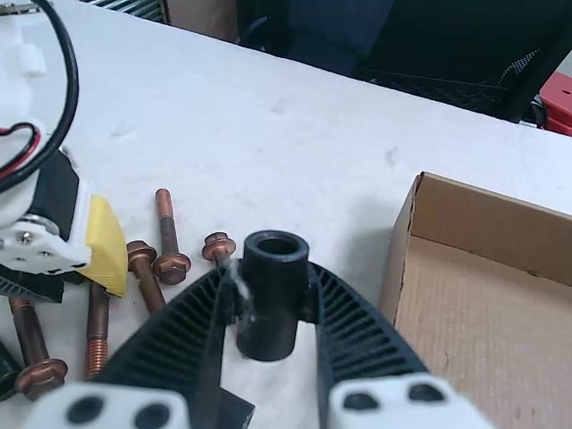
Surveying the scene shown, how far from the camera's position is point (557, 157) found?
1.261 feet

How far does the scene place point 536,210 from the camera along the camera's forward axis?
240mm

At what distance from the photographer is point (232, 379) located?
0.646 feet

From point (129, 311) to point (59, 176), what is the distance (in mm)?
93

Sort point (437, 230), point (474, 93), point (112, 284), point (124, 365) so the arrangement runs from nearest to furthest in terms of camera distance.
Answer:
point (124, 365) → point (112, 284) → point (437, 230) → point (474, 93)

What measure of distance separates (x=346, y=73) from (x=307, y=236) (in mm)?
300

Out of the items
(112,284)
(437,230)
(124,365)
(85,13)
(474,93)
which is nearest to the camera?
(124,365)

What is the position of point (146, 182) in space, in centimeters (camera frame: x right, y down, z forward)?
(-10.5, -2.3, 28.7)

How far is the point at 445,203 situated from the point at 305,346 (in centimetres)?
12.5

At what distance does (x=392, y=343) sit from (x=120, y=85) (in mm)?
368

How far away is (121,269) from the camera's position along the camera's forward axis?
195 millimetres

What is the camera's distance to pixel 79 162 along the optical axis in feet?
0.962

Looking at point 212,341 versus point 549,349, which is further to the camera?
point 549,349

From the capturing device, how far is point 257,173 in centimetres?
31.1

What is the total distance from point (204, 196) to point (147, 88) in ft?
0.519

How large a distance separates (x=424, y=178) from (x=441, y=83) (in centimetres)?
47.4

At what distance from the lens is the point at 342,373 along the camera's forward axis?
0.279 ft

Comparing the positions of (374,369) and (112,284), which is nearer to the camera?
(374,369)

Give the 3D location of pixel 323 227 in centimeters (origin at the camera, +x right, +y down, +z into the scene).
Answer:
(2.0, 0.9, 27.8)

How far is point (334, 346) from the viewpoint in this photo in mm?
94

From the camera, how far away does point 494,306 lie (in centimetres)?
24.7

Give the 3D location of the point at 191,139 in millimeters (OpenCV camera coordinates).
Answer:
(-84, -61, 331)
